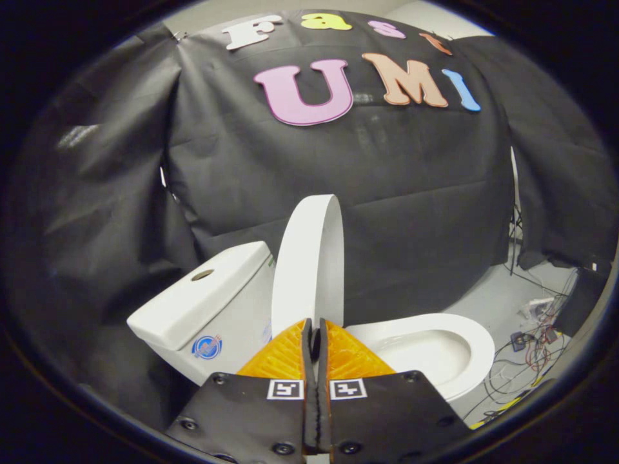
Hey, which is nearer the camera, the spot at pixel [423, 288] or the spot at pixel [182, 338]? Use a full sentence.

In the depth comparison of the spot at pixel [423, 288] and the spot at pixel [182, 338], the closer one is the spot at pixel [182, 338].

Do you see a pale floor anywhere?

Yes.

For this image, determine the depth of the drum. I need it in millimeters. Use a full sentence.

I can't see the drum here.

